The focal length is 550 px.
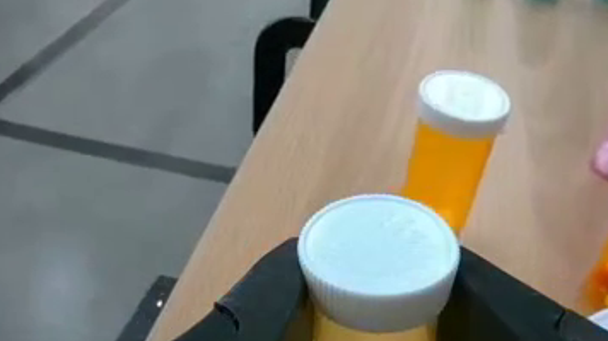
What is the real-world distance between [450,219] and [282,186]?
65mm

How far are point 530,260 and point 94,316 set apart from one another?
1.27 metres

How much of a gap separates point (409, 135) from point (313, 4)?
2175 millimetres

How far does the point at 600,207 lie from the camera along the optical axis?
20.5 centimetres

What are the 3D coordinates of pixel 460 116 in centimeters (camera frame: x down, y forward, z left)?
(-1.5, 15.0, -4.3)

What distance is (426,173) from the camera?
0.17 meters

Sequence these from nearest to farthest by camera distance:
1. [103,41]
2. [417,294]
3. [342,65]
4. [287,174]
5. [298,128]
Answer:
[417,294] < [287,174] < [298,128] < [342,65] < [103,41]

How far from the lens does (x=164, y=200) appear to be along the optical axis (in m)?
1.59

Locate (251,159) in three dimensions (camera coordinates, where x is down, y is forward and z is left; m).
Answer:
(-0.004, 0.224, 0.021)

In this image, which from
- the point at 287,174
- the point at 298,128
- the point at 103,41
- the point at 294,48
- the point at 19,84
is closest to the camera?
the point at 287,174

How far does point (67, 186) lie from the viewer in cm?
161.5

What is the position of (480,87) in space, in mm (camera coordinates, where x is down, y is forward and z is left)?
(-24, 159, -52)

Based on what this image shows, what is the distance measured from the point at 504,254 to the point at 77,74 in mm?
2123

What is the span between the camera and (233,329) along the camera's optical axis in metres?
0.07

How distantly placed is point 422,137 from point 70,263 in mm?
1406

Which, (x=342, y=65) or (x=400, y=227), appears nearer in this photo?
(x=400, y=227)

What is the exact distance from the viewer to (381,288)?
81mm

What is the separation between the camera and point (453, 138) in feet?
0.51

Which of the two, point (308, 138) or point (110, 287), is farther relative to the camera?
point (110, 287)

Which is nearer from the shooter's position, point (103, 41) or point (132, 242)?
point (132, 242)

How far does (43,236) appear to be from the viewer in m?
1.47

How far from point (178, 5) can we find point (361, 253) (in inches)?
103.14

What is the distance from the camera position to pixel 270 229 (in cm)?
19.4
